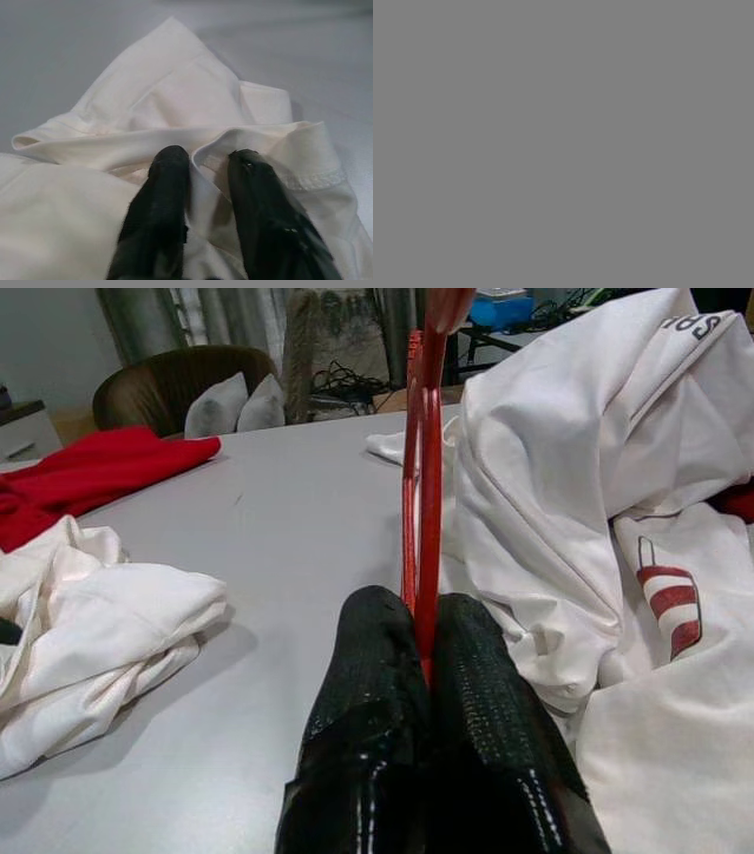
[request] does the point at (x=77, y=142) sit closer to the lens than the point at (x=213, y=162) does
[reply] no
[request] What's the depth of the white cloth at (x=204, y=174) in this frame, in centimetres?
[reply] 9.4
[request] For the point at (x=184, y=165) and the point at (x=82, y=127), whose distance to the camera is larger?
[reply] point at (x=82, y=127)
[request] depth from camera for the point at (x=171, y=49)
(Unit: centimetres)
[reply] 16.1
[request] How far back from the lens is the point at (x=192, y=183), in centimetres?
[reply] 8.7
